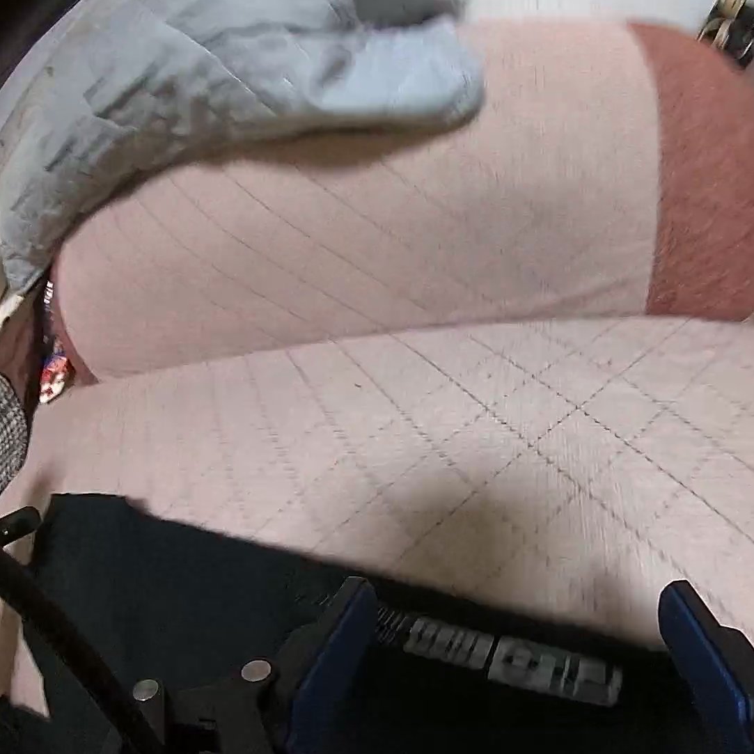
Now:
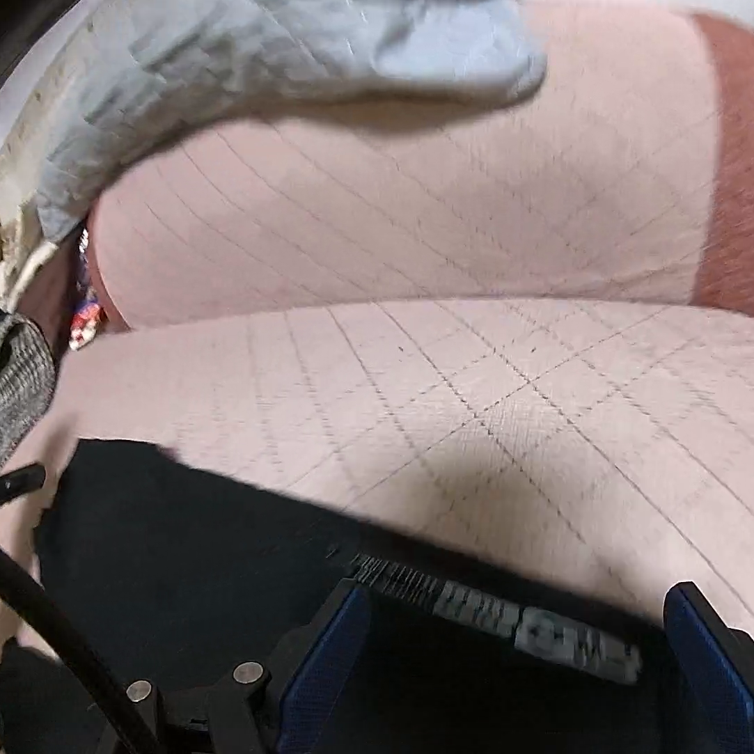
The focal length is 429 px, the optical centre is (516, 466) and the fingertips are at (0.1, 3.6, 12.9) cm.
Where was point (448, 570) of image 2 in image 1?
[421, 607]
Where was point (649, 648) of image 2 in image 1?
[632, 668]
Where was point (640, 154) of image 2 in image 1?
[584, 167]
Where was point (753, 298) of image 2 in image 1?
[710, 301]
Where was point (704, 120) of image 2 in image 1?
[645, 127]
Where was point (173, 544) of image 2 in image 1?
[148, 597]
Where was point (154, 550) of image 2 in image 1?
[132, 604]
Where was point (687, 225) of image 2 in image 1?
[636, 236]
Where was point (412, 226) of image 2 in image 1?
[362, 261]
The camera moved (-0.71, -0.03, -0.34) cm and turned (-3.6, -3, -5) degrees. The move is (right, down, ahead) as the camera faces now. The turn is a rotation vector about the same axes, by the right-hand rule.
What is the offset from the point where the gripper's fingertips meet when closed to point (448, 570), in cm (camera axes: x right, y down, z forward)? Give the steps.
In image 1: (421, 607)
Lens distortion: too large to triangulate
Depth by eye ≈ 16.1 cm
Right of the camera ≈ -2.6 cm
Down from the camera ≈ 4.1 cm
Offset = (right, down, depth) − fingertips = (-2.6, 4.1, 16.1) − (0.1, 3.6, 12.9) = (-2.7, 0.5, 3.2) cm
Between the fingers? no
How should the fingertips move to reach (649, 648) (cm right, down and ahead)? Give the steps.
In image 1: (632, 668)
Lens distortion: too large to triangulate
Depth by eye ≈ 13.9 cm
Right of the camera ≈ 4.8 cm
Down from the camera ≈ 6.6 cm
Offset = (right, down, depth) − fingertips = (4.8, 6.6, 13.9) − (0.1, 3.6, 12.9) = (4.7, 3.0, 1.0) cm
Between the fingers? no
